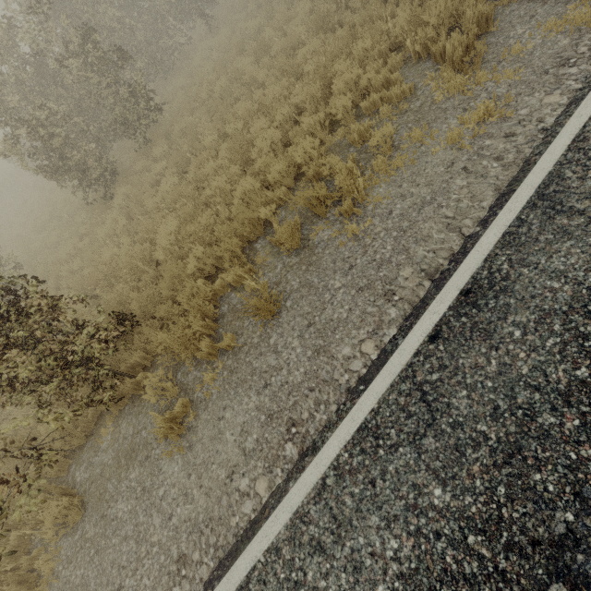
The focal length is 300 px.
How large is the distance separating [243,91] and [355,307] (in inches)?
363

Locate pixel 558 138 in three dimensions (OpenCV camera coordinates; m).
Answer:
(2.98, -1.79, 3.36)

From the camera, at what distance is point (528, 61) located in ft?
14.1

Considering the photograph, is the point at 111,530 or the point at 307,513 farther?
the point at 111,530

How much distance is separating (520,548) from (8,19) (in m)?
15.9

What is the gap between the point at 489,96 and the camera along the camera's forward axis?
14.3 feet

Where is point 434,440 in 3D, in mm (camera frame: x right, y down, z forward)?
(1213, 1269, 2578)

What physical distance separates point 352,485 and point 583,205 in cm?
348

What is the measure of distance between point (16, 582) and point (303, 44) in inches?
520

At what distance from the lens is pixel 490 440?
7.81 feet

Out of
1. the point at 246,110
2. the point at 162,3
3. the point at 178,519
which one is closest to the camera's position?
the point at 178,519

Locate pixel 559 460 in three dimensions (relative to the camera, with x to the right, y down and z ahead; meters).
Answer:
(1.90, 1.19, 2.13)

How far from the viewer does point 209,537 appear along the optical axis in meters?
3.35

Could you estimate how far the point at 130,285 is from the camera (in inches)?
285

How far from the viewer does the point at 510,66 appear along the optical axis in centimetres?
442

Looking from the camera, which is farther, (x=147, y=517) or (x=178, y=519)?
(x=147, y=517)

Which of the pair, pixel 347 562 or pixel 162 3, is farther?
pixel 162 3

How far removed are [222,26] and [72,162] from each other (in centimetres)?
1221

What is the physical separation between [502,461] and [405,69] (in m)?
6.66

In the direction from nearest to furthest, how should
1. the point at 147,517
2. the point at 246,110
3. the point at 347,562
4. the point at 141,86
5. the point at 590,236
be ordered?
the point at 347,562 → the point at 590,236 → the point at 147,517 → the point at 246,110 → the point at 141,86

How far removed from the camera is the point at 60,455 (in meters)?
5.77

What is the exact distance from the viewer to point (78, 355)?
4.37m

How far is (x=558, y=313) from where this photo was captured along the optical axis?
2.55 metres
